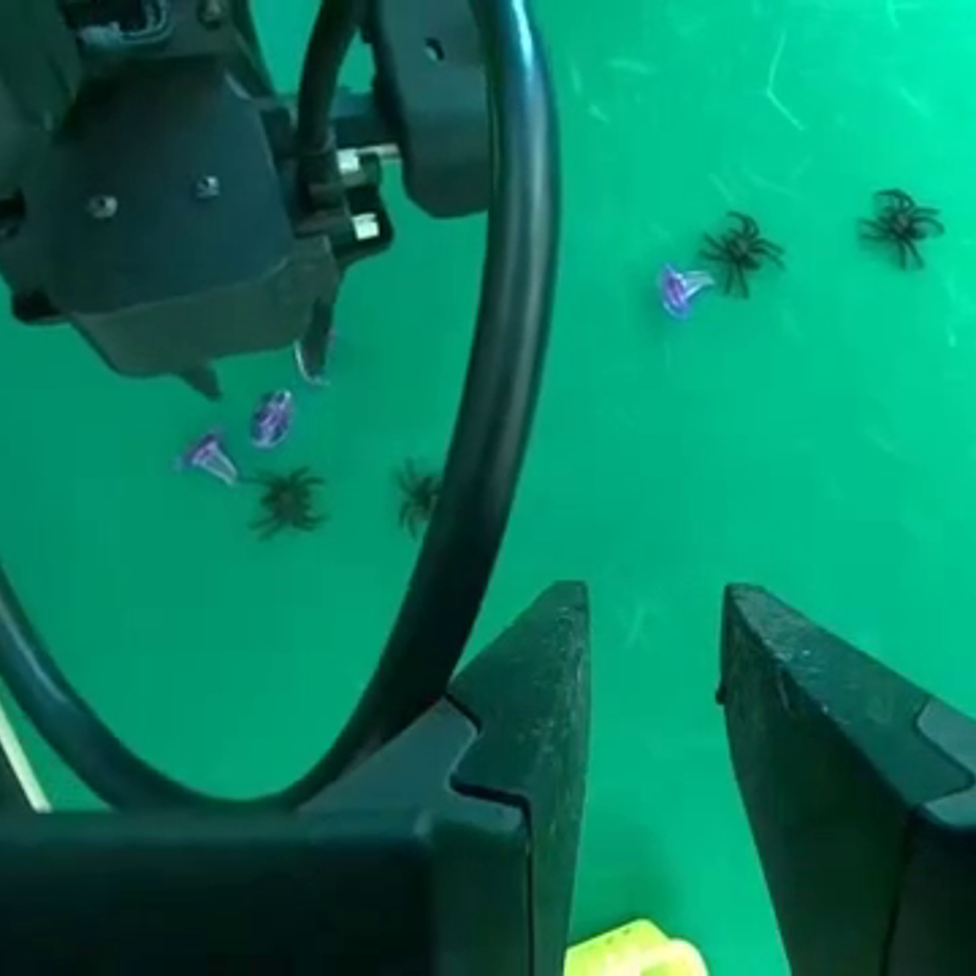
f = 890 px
**Question:** Can you say whether moving the gripper left would take it away from the black spider seen at (x=901, y=226)?
**Answer:** yes

**Question:** In the camera frame, which vertical direction should the end effector take to avoid the black spider seen at (x=901, y=226): down or up?
**Answer:** down

